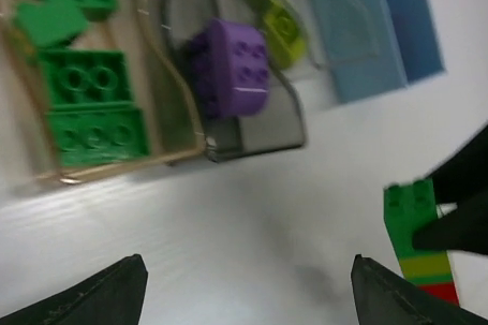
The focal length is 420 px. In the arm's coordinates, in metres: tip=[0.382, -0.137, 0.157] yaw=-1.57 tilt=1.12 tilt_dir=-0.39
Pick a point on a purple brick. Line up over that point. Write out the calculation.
Purple brick: at (230, 62)
Spot straight below the gripper: (110, 264)
Error right in the image ≈ 0.051 m
Error up in the image ≈ 0.125 m
Image right, in the arm's axes = (cos(yaw), sin(yaw)) = (cos(-1.57), sin(-1.57)) = (0.001, -1.000)
Image up, in the arm's axes = (-sin(yaw), cos(yaw)) = (1.000, 0.001)
Move = error right × image right + error up × image up = 0.051 × (0.001, -1.000) + 0.125 × (1.000, 0.001) = (0.125, -0.051) m
Goal = tip + move = (0.382, -0.137) + (0.125, -0.051) = (0.507, -0.188) m
Distance to move = √(0.125² + (-0.051)²) = 0.135 m
Already lined up (within 0.02 m)? 0.135 ≥ 0.02, so no
